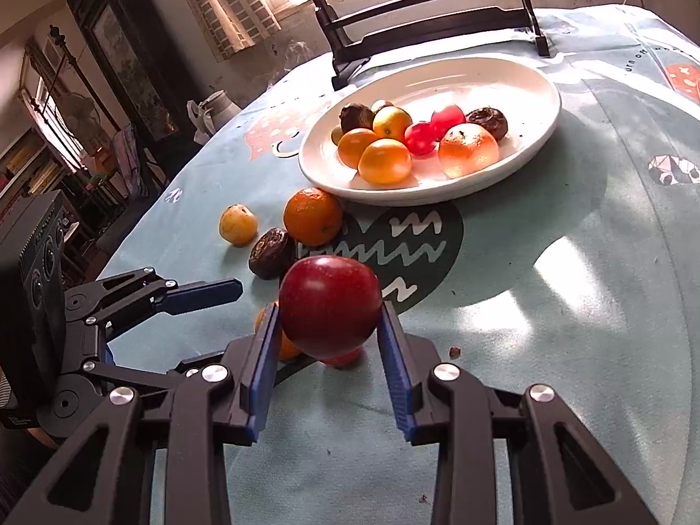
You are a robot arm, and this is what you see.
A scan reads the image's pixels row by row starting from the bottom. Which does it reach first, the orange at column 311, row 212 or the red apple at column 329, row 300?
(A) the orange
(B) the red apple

(B) the red apple

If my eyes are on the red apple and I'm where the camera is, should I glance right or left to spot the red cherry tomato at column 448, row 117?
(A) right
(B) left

(A) right

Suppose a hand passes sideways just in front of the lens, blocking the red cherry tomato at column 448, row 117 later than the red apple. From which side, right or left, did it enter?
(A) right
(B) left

(B) left

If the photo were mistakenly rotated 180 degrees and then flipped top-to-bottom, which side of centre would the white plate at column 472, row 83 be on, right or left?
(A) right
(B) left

(B) left

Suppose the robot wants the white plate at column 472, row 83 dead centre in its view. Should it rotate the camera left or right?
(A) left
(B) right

(B) right

